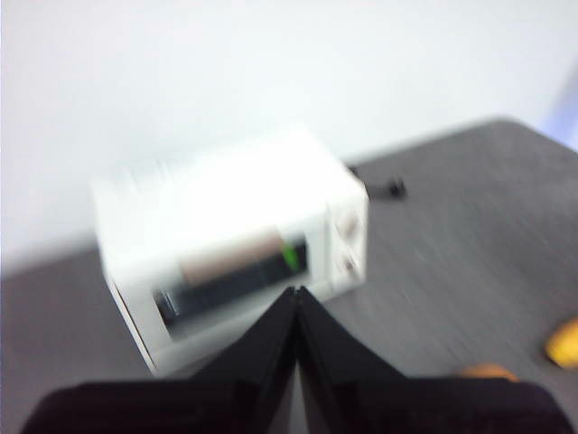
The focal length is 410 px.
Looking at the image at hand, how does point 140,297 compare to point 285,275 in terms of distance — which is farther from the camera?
point 285,275

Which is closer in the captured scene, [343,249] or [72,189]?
[343,249]

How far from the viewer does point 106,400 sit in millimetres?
54

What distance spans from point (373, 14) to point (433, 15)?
5.93 inches

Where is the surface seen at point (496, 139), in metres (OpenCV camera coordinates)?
(0.519, -0.202, 1.069)

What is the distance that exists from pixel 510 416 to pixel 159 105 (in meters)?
0.797

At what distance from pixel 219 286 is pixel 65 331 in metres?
0.305

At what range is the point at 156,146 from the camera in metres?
0.804

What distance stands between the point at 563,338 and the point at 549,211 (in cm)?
35.5

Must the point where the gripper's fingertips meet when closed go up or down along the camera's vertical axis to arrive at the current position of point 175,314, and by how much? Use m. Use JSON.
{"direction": "down", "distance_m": 0.102}

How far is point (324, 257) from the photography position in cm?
63.4

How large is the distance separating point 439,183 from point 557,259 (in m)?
0.288

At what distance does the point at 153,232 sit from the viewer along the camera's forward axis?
54.3 cm

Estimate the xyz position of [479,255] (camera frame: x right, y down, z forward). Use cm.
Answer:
(33.8, 7.0, 76.1)

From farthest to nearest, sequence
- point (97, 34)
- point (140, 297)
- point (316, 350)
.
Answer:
point (97, 34), point (140, 297), point (316, 350)

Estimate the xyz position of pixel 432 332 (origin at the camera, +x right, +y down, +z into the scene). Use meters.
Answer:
(0.211, 0.178, 0.639)

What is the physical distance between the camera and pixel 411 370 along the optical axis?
23.33 inches

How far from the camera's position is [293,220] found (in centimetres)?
55.6

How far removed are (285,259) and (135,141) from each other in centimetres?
39.5

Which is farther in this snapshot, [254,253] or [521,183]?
[521,183]

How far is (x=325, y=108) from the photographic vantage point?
914 millimetres

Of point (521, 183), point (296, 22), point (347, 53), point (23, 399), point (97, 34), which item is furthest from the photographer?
point (521, 183)

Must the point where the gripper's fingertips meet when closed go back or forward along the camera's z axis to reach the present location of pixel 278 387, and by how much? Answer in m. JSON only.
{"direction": "back", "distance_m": 0.032}

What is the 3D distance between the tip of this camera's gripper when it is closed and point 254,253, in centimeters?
40.0

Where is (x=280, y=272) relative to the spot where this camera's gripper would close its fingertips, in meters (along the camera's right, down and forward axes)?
(-0.025, 0.053, 0.495)

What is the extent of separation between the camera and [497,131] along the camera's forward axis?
1.102 meters

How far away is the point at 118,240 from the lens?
535 mm
